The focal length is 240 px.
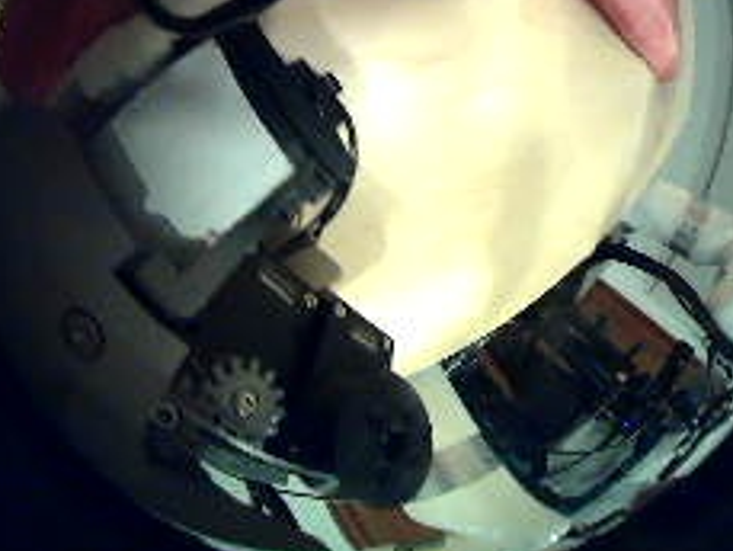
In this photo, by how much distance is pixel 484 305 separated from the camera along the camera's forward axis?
0.180 m

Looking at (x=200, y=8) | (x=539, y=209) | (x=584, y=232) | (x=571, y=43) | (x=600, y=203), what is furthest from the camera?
(x=584, y=232)

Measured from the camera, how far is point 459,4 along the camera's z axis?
0.119 ft

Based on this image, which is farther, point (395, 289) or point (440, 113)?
point (395, 289)

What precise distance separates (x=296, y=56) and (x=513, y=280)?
19.0 centimetres

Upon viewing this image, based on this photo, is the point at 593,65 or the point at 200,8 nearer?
the point at 200,8

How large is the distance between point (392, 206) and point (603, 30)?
155 millimetres

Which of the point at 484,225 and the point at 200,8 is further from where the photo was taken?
the point at 484,225

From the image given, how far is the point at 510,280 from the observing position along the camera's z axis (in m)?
0.168

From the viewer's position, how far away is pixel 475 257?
130 millimetres

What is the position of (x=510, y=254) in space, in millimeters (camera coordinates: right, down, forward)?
(88, -6, 142)

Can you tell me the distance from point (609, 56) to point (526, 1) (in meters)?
0.089

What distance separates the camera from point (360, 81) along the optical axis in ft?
0.169

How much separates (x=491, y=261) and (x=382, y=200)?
8.8cm

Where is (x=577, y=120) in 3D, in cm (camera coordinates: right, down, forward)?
(11.6, -6.7, 8.2)

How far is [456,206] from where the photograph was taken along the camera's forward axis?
97 mm

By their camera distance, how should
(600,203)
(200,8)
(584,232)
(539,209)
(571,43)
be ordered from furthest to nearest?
(584,232), (600,203), (539,209), (571,43), (200,8)

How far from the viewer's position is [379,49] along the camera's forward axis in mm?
45

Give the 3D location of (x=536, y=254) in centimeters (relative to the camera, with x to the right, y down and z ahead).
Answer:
(12.0, -0.3, 15.8)

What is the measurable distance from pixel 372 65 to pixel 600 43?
13.7 centimetres

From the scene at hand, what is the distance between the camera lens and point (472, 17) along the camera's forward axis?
4.0cm

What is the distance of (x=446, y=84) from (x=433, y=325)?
0.147 metres

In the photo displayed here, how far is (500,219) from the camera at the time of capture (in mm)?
114
